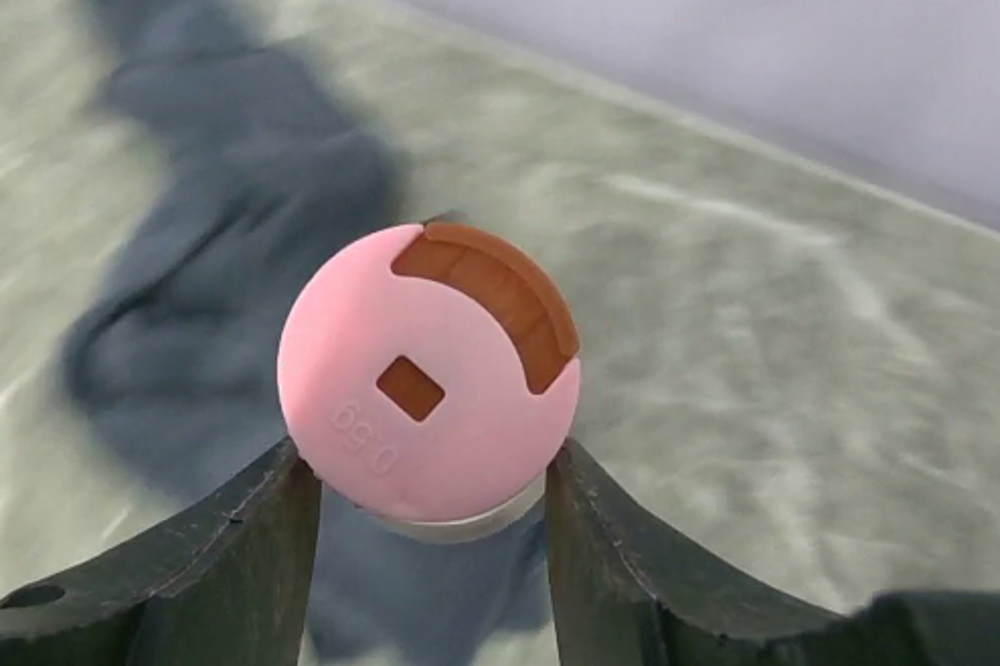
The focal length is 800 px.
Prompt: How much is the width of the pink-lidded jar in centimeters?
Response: It's about 4.5 centimeters across.

